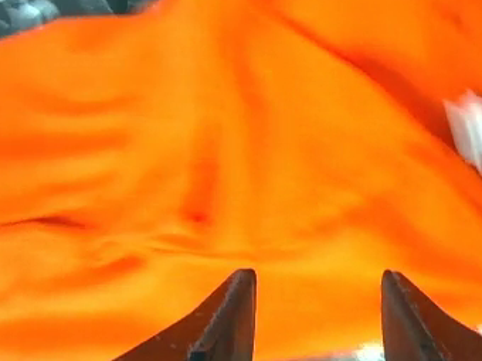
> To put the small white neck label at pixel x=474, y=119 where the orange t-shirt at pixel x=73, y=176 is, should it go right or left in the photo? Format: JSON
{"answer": "left"}
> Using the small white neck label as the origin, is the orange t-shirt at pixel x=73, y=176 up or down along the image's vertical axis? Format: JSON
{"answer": "down"}
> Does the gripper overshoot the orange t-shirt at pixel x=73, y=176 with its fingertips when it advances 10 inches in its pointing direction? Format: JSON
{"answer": true}
